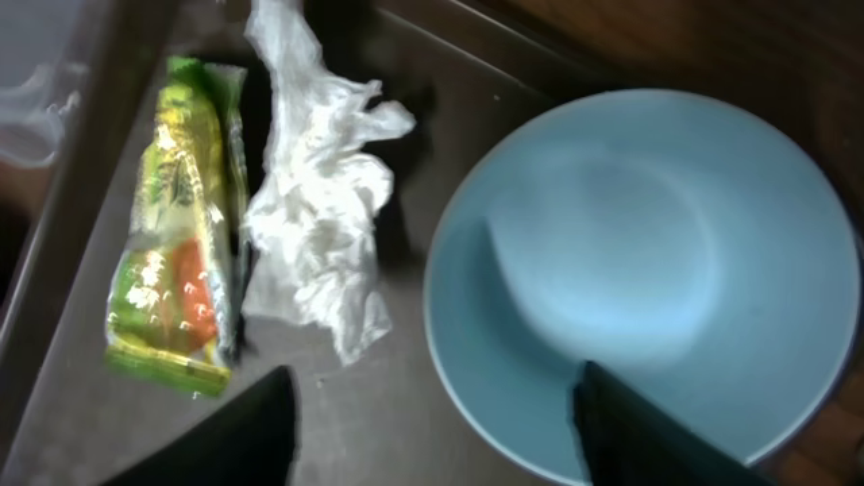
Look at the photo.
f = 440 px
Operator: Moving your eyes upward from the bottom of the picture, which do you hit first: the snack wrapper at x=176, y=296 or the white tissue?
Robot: The snack wrapper.
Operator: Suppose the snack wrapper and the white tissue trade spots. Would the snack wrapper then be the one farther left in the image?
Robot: No.
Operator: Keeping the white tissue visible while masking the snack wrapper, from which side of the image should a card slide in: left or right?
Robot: Left.
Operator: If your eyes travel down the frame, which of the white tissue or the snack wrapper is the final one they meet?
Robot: The snack wrapper.
